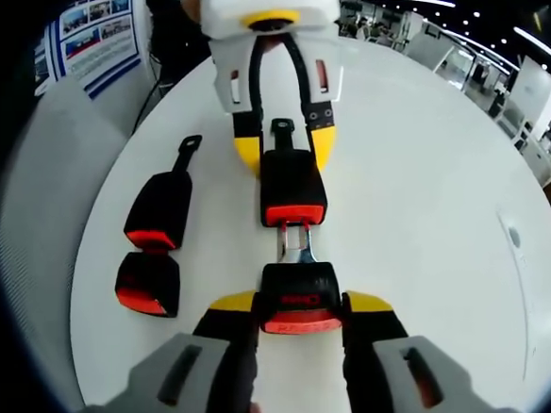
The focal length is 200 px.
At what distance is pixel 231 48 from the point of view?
10.5 cm

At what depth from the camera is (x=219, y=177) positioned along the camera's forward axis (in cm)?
19.6

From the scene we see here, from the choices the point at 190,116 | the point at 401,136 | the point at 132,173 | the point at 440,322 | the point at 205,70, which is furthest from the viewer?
the point at 205,70

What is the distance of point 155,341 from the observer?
0.107 m

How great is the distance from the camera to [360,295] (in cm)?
9.4

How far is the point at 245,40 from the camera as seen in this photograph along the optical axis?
10.1 centimetres

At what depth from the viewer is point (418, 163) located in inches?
8.12

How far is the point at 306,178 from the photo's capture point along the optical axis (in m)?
0.152

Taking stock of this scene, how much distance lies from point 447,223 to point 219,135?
0.293 metres

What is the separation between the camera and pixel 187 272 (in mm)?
141

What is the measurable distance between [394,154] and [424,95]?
0.380 meters

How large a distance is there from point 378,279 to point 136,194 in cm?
25.7

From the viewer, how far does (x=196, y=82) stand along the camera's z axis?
1.238 ft

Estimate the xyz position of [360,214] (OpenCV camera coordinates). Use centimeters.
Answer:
(7.6, 0.7, 16.7)

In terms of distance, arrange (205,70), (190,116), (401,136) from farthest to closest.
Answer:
1. (205,70)
2. (190,116)
3. (401,136)

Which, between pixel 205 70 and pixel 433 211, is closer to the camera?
pixel 433 211

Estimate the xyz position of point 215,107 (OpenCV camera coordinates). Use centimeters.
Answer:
(-10.0, -15.8, 28.5)

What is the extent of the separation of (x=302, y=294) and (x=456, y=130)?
1.529ft

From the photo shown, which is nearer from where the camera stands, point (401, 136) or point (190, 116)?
point (401, 136)

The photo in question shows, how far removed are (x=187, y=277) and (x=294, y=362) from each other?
10.1cm

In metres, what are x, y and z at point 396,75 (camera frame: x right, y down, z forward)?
(0.376, -0.423, 0.448)

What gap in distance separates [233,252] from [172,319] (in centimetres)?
7.5
